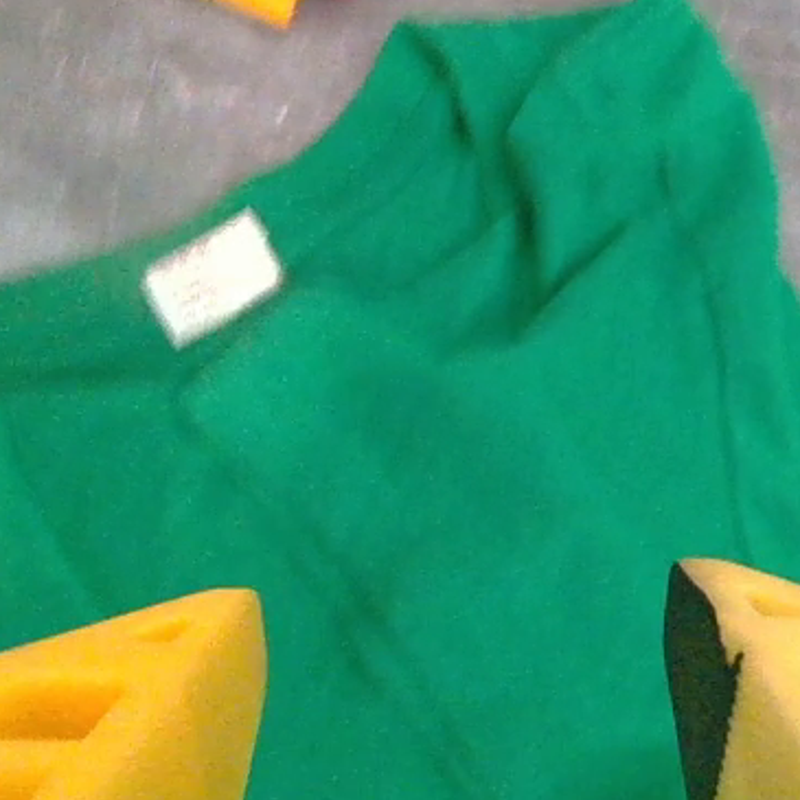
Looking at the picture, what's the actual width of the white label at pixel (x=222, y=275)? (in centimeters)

2.2 cm

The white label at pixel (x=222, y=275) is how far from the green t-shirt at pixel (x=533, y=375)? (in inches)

3.5 in

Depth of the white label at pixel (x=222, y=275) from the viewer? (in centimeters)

22.2 cm

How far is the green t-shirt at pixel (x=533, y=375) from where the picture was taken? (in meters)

0.242 m

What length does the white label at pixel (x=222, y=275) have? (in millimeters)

33 mm

